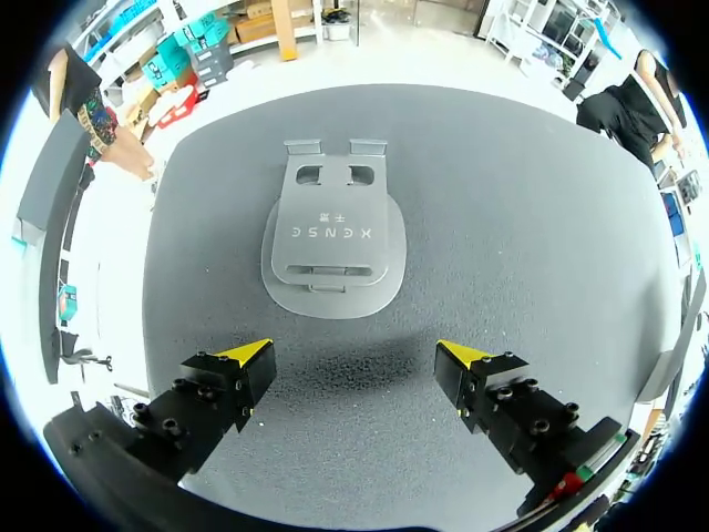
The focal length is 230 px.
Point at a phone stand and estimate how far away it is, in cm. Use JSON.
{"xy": [331, 237], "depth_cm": 11.6}
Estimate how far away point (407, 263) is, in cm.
13.0
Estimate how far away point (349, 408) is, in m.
0.110
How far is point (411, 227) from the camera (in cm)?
13.5
